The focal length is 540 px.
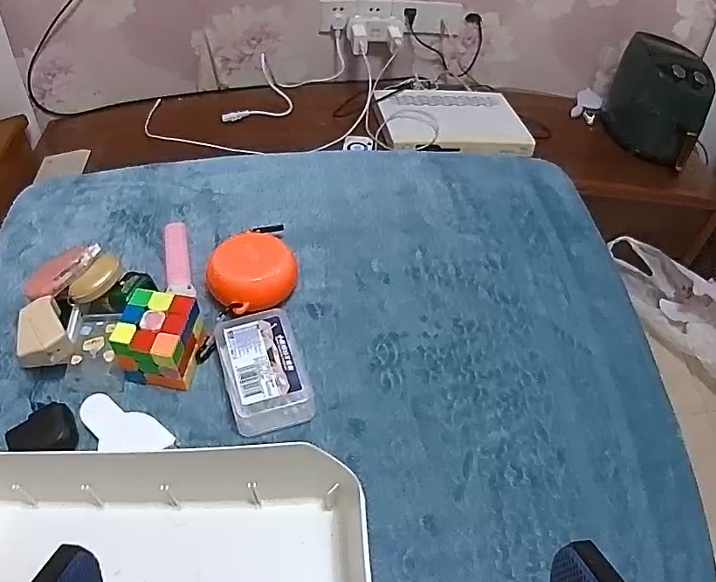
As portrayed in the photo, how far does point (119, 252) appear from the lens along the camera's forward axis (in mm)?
494

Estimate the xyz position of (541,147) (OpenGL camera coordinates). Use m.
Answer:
(0.425, 0.347, -1.181)

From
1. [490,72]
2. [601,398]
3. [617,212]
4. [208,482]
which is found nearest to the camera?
[208,482]

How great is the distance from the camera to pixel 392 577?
1.046 ft

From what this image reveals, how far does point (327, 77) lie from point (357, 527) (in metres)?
1.215

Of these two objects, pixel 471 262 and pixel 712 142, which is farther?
pixel 712 142

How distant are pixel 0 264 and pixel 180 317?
0.273m

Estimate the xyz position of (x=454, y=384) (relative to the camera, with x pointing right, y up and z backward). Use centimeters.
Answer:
(7.6, -7.2, -41.6)

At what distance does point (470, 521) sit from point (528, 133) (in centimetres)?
98.5

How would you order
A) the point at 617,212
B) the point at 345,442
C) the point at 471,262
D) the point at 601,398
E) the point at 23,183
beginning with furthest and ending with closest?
1. the point at 617,212
2. the point at 23,183
3. the point at 471,262
4. the point at 601,398
5. the point at 345,442

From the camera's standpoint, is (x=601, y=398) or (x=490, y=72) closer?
(x=601, y=398)

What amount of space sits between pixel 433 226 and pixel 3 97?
1.122 meters

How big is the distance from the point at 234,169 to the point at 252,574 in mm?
421

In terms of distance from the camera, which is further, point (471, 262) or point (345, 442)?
point (471, 262)

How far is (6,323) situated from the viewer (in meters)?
0.435

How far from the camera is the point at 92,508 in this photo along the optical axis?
33.1cm

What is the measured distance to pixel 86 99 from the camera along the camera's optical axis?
1.207 meters

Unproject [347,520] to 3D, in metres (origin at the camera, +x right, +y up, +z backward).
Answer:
(-0.006, -0.145, -0.320)

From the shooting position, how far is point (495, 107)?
1191mm

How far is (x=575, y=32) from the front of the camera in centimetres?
122.5

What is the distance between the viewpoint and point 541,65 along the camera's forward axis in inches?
51.30

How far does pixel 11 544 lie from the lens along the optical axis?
1.005ft

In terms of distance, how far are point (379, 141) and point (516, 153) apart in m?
0.295
